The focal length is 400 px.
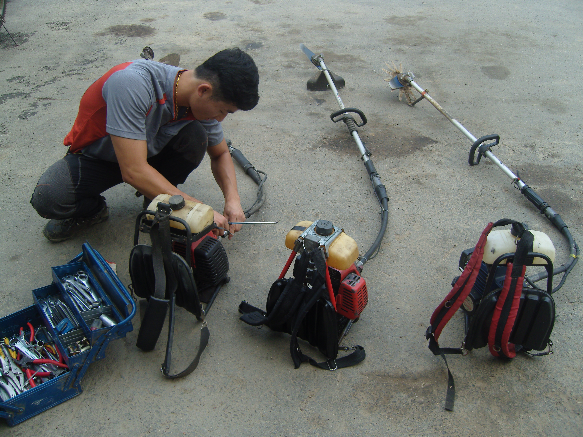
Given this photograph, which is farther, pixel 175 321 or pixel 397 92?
pixel 397 92

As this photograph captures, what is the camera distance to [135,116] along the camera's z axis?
191 cm

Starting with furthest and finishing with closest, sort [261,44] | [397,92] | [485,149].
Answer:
1. [261,44]
2. [397,92]
3. [485,149]

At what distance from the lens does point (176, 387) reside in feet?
5.58

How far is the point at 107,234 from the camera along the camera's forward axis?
8.25 feet

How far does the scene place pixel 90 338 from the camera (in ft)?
5.20

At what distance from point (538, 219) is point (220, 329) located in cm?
225

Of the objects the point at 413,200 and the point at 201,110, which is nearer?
the point at 201,110

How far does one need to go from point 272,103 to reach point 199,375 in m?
3.13

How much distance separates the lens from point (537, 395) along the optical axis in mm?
1684

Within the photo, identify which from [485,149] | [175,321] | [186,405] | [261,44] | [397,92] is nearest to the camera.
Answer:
[186,405]

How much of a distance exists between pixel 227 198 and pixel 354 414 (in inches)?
51.9

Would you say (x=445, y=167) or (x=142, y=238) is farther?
(x=445, y=167)

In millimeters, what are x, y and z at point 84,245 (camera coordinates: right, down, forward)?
(-1015, 132, 1947)

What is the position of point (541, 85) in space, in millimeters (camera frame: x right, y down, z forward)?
(2941, -1569, 4668)

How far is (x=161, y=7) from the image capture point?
277 inches

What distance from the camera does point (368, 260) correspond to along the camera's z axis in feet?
7.81

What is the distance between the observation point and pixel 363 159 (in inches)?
125

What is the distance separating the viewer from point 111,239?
2482 mm

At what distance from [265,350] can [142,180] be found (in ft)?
3.31

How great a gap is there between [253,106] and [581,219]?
2.38m

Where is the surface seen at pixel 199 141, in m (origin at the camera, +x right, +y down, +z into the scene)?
(-0.54, -0.45, 2.35)

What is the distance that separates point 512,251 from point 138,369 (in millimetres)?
1676
